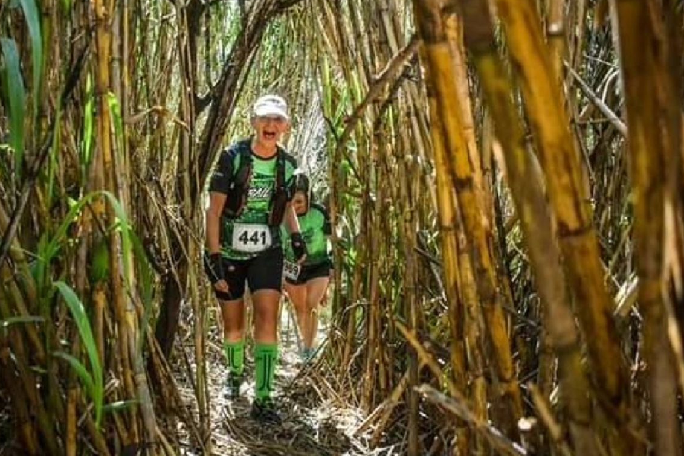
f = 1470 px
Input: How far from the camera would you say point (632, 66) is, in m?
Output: 3.451 metres
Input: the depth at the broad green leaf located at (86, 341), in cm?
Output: 453.3 centimetres
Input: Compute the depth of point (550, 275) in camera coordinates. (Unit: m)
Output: 3.566 metres
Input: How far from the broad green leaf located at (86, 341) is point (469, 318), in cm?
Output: 117.6 centimetres
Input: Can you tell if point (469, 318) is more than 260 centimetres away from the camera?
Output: Yes
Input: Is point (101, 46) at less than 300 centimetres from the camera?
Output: No
